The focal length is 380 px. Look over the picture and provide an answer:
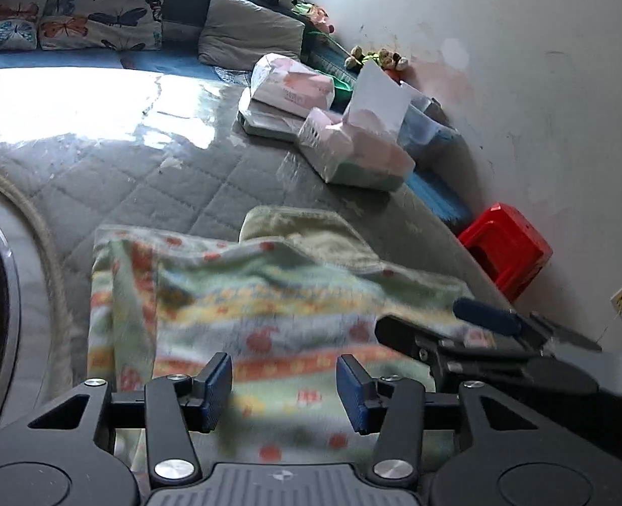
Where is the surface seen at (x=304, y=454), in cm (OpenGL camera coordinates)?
(-0.2, -9.0, -15.1)

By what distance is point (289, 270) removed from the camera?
0.236 m

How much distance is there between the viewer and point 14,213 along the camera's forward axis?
0.619 feet

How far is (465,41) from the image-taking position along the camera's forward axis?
156.3 cm

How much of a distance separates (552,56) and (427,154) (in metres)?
0.812

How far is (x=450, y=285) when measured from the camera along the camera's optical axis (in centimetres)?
35.5

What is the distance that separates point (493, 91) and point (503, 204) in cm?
61.4

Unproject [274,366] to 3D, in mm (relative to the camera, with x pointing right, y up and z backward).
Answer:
(-18, -58, -186)

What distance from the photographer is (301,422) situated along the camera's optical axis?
0.163 m

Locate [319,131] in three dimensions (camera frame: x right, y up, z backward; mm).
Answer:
(11, 137, -409)

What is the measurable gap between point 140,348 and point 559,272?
168.6 cm

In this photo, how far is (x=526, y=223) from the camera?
1.348 m

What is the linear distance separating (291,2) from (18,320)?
2307 mm

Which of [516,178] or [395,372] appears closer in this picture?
[395,372]

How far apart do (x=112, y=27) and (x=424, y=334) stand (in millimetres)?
1755

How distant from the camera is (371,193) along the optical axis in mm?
454

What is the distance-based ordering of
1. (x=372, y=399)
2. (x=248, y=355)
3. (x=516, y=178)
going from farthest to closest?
(x=516, y=178) > (x=248, y=355) > (x=372, y=399)

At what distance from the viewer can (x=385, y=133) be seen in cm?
44.8

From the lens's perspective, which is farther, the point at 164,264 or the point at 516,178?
the point at 516,178

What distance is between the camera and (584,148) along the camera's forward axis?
1.236 meters

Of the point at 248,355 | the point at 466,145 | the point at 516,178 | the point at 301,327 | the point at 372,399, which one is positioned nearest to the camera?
the point at 372,399

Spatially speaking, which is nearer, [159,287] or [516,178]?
[159,287]

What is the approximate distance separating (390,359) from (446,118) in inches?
70.38
